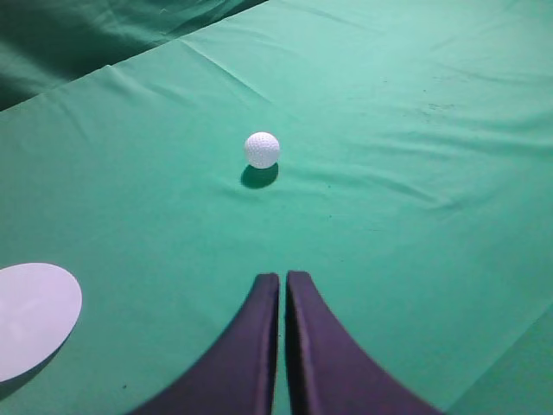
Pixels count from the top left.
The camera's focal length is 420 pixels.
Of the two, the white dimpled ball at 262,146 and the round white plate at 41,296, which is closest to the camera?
The round white plate.
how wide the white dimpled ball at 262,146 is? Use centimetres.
Around 3.6 centimetres.
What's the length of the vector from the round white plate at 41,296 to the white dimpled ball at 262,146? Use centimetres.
Around 24.8 centimetres.
